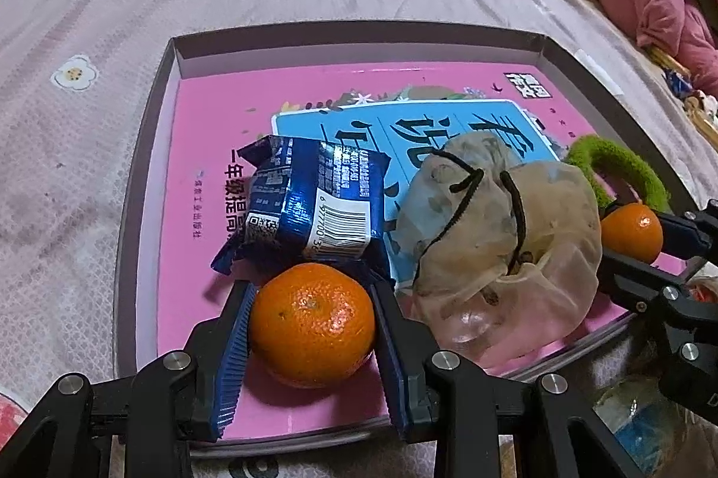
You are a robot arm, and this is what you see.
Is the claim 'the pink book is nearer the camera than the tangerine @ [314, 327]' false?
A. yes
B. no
A.

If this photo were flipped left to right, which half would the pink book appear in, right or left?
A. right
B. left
A.

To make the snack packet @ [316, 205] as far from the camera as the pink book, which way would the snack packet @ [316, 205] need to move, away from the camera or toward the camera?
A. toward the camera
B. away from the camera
B.

